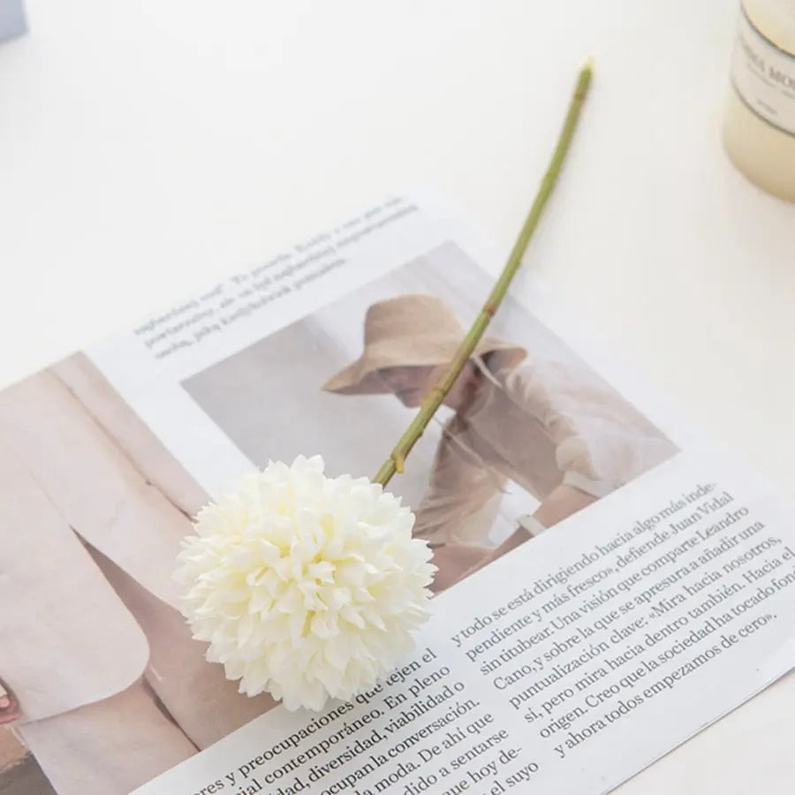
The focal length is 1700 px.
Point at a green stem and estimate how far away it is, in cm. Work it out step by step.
Position in the image: (493, 296)
Edges: (383, 483), (588, 63)
Size in the image = √((588 − 383)² + (483 − 63)²) = 467 px
Physical size ≈ 11.2 cm
Depth = focal length × physical size ÷ size in the image = 1700 × 11.2 ÷ 467 = 40.8 cm
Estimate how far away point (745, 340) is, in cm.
40.6
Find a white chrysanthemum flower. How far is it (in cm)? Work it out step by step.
Position in the image: (306, 583)
Edges: (177, 571), (429, 595)
Size in the image = √((429 − 177)² + (595 − 571)²) = 253 px
Physical size ≈ 5.0 cm
Depth = focal length × physical size ÷ size in the image = 1700 × 5.0 ÷ 253 = 33.6 cm
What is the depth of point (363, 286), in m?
0.417
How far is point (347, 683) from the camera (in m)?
0.337
